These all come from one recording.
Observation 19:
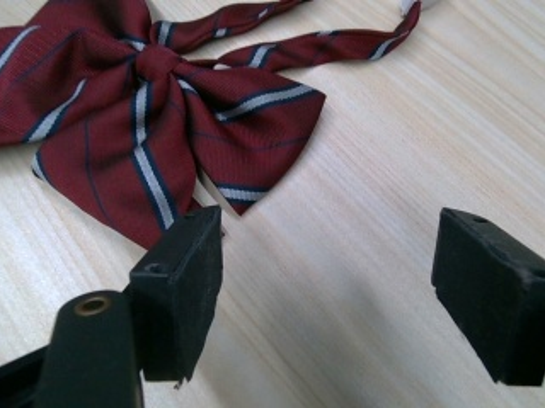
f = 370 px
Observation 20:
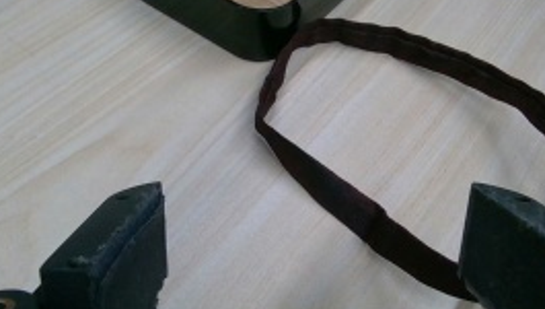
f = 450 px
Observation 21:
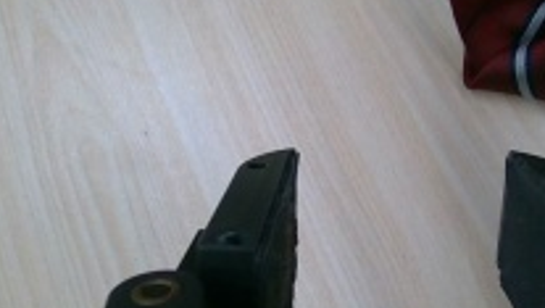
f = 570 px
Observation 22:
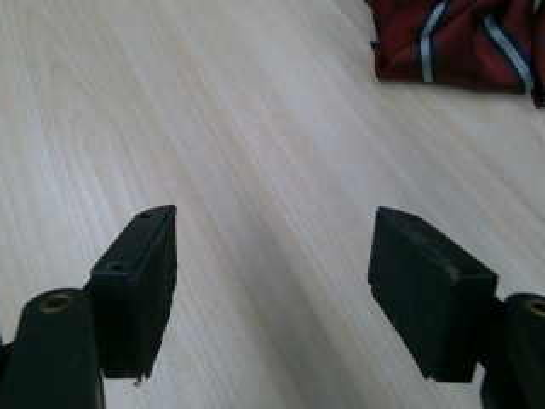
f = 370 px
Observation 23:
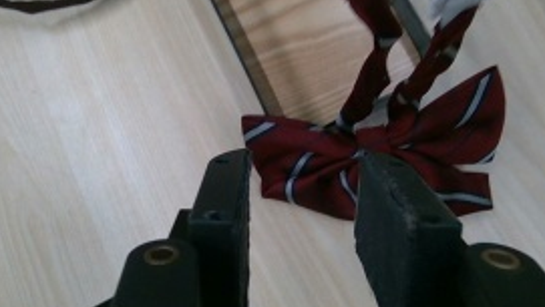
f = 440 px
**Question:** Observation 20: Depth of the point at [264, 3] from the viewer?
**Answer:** 23.1 centimetres

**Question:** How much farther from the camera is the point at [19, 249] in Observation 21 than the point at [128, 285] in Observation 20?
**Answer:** 15.5 centimetres

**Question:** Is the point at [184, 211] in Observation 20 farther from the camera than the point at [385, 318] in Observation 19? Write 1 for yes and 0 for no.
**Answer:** 1

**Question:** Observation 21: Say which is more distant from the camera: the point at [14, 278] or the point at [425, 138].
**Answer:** the point at [14, 278]

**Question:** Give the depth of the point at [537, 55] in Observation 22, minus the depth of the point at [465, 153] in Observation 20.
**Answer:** -2.7 centimetres

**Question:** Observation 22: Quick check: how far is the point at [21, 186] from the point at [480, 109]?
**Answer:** 22.1 centimetres

